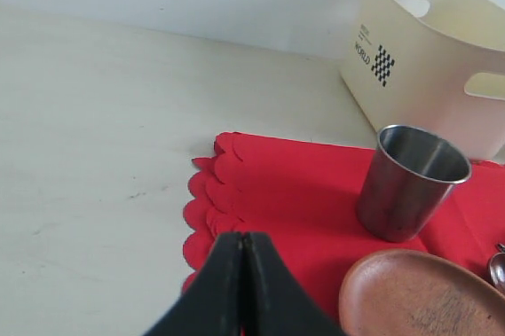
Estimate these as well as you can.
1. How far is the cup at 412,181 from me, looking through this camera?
about 32.9 cm
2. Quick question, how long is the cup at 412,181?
about 9.6 cm
